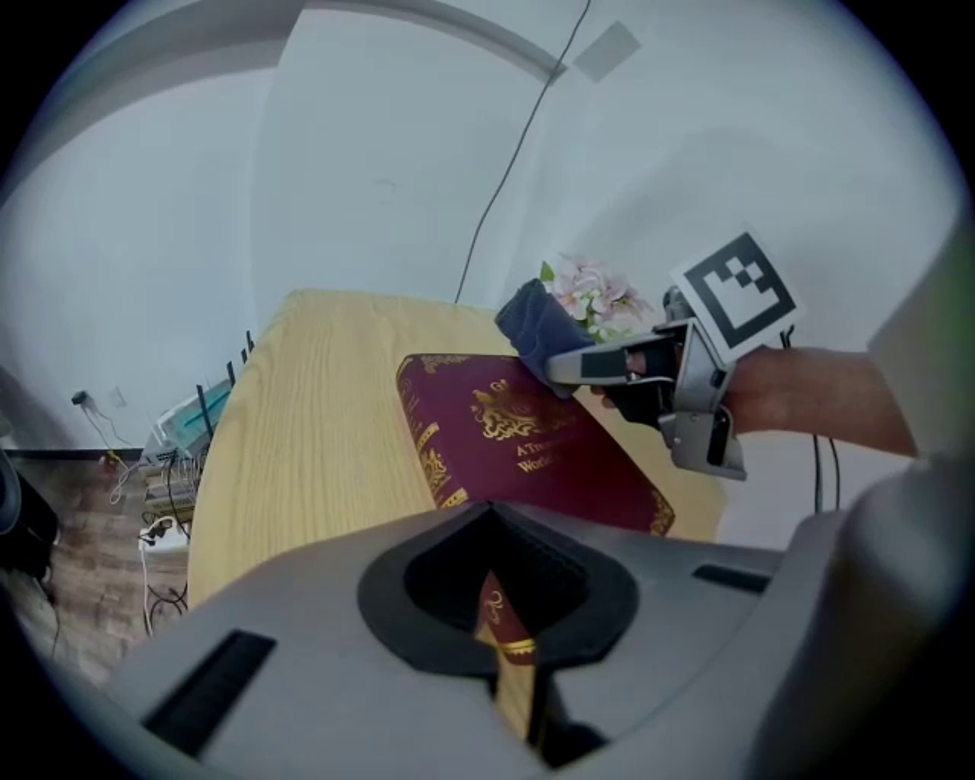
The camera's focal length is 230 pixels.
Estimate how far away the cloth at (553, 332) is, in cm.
20.6
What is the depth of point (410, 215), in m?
0.466
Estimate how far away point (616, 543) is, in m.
0.061
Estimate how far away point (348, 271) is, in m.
0.486
